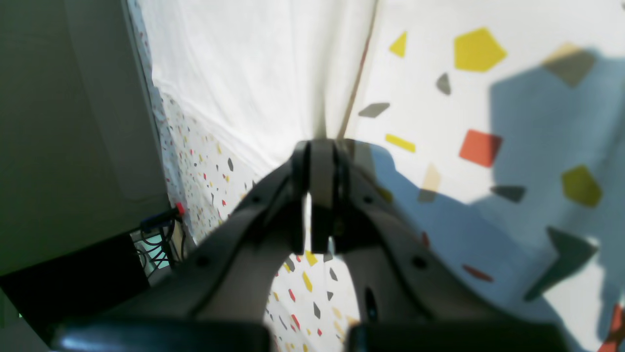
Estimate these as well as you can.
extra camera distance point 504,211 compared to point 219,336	5.0 centimeters.
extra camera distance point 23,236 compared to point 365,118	43.7 centimeters.
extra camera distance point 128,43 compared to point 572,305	48.2 centimeters.
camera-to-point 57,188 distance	57.3 centimeters.
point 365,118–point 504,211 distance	6.7 centimeters.
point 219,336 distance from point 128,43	72.6 centimeters.
